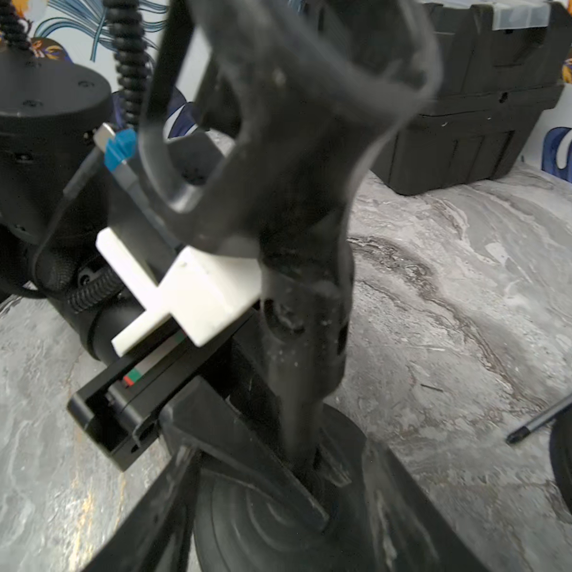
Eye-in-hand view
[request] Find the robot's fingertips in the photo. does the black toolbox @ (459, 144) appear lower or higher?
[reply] Higher
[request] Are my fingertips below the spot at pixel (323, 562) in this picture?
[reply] No
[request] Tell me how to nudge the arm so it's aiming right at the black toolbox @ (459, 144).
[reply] Right by 21.0 cm and up by 5.2 cm
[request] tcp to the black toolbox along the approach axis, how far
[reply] 35.9 cm
